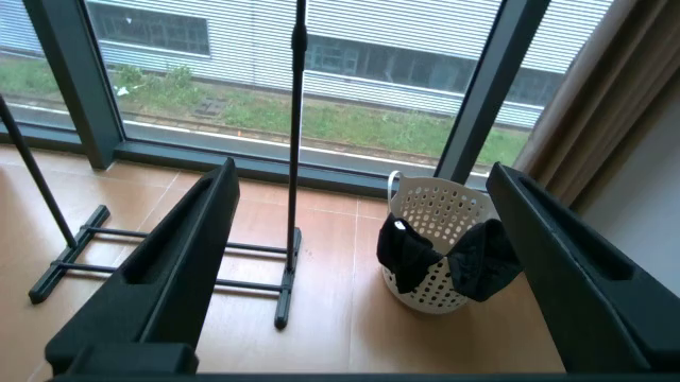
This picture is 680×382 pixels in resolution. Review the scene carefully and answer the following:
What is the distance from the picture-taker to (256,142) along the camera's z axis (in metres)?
1.047

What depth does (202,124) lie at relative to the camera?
1.074 m
